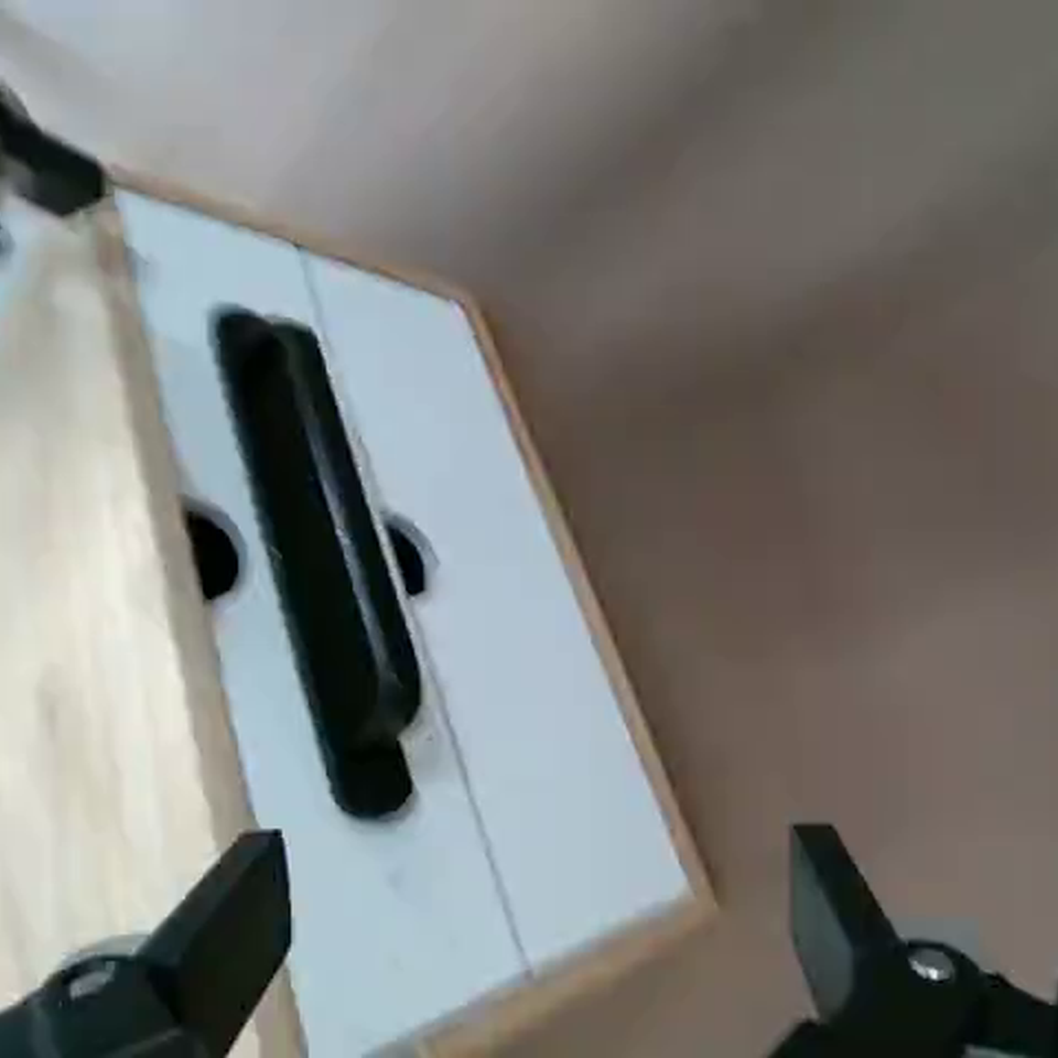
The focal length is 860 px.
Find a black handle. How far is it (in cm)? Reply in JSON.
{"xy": [353, 644], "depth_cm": 27.5}
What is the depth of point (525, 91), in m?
0.472
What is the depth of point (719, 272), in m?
0.385
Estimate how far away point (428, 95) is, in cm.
52.8
